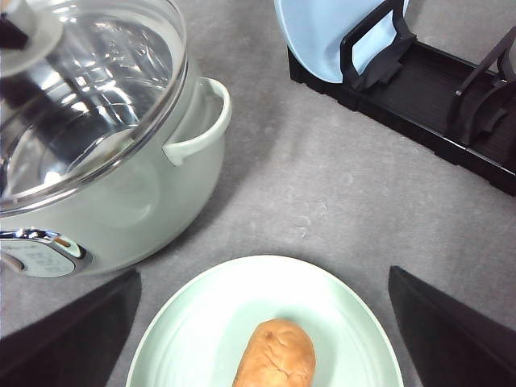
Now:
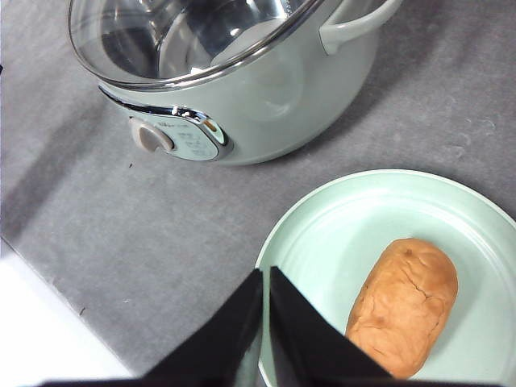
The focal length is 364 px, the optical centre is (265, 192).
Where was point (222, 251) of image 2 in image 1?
hidden
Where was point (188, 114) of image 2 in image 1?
[36, 234]
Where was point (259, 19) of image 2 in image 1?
[114, 129]
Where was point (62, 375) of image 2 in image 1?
out of view
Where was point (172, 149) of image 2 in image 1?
[22, 269]
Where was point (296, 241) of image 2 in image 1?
[169, 343]
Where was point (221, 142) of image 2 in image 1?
[77, 256]
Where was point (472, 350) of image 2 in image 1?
out of view
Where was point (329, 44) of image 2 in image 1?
[174, 158]
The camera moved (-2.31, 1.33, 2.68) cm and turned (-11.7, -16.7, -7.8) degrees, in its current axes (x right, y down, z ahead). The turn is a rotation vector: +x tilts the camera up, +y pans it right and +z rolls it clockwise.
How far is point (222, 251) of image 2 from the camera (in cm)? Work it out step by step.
Match in image 1: hidden, so can't triangulate
Depth by eye ≈ 33.5 cm
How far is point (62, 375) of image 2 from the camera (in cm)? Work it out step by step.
Match in image 1: out of view, so can't triangulate
Depth by eye ≈ 34.3 cm
